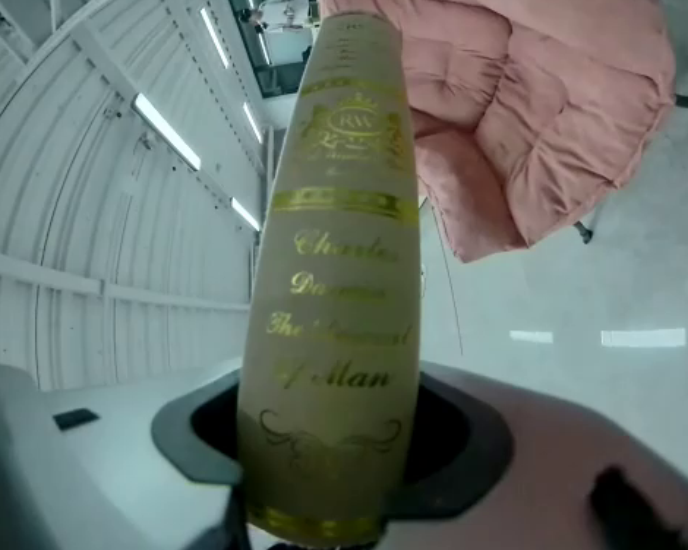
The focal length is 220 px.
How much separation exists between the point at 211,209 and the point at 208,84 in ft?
8.209

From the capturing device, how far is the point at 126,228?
5.241 ft

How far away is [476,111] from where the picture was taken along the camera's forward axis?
490mm

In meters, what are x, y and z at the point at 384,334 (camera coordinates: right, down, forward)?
(0.012, 0.018, 0.067)

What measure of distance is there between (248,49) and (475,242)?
6430 millimetres

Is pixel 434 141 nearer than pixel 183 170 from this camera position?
Yes

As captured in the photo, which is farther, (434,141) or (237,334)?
(237,334)

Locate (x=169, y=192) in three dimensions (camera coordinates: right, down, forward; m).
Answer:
(-2.250, -1.019, 2.225)

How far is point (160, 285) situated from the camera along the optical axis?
2099 mm

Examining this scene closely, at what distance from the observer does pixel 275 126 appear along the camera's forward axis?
501.1 centimetres

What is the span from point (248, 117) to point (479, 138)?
17.455 ft

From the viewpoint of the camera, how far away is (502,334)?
118.7 centimetres

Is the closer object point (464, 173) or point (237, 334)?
point (464, 173)

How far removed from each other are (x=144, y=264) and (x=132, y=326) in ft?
2.240

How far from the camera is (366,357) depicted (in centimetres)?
6.4

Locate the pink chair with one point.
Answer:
(516,95)

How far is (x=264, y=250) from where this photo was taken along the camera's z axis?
0.247 ft

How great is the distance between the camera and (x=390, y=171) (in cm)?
7.7
